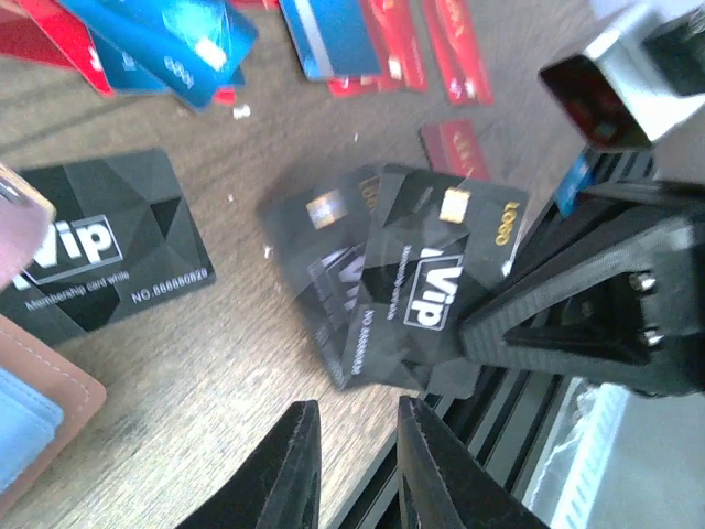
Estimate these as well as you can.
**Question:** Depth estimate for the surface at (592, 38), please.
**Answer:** 140 mm.

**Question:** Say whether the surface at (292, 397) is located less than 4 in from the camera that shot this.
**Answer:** No.

